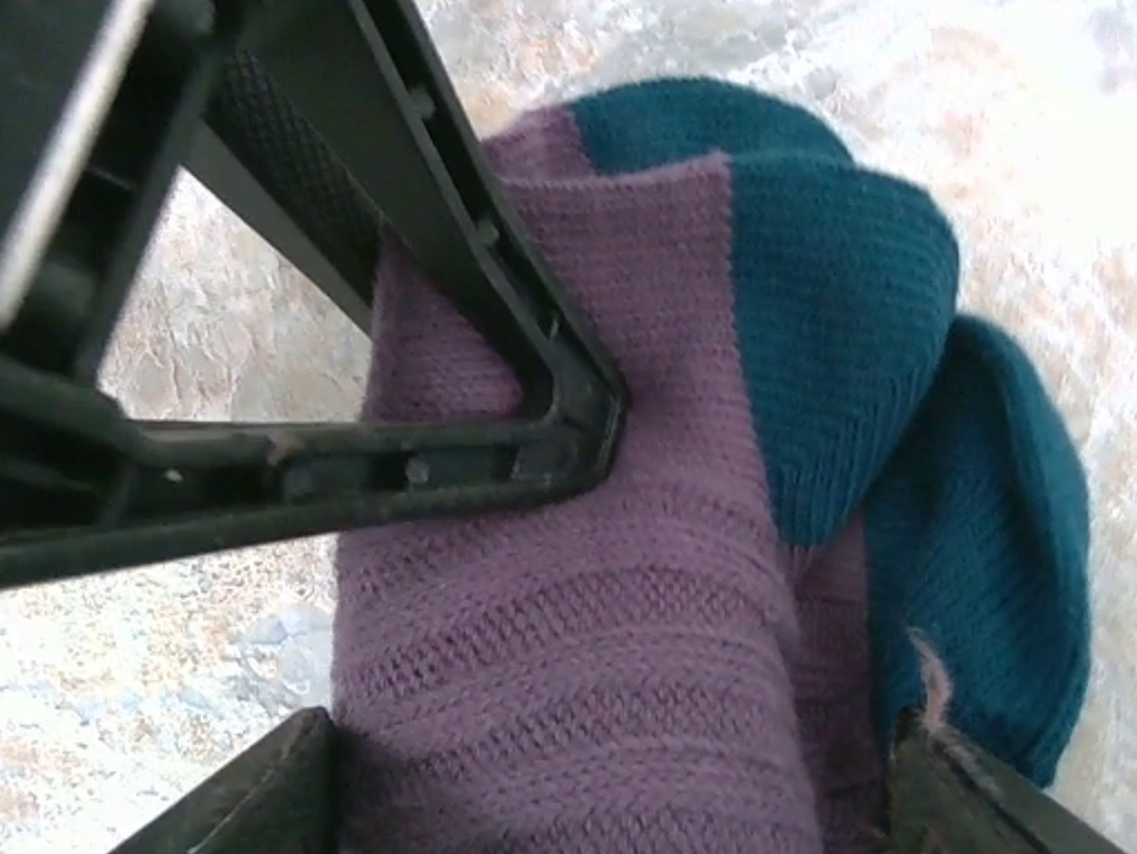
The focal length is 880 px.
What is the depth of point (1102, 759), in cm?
11.5
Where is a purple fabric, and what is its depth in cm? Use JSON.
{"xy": [576, 683], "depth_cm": 9.2}
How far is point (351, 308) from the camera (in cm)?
11.1
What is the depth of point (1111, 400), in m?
0.134
